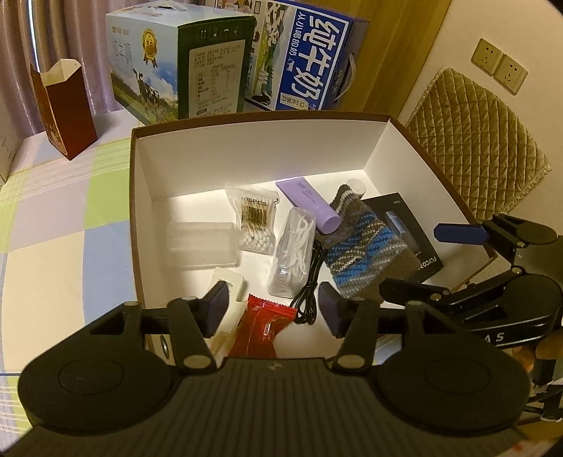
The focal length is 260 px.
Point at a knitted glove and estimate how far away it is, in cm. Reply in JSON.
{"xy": [364, 252], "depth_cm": 28.1}
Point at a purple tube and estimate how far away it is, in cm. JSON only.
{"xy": [299, 192], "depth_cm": 33.9}
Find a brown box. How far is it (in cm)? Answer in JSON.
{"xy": [69, 129], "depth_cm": 29.4}
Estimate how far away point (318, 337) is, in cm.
25.6
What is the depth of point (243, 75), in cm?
34.9
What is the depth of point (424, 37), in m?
0.537
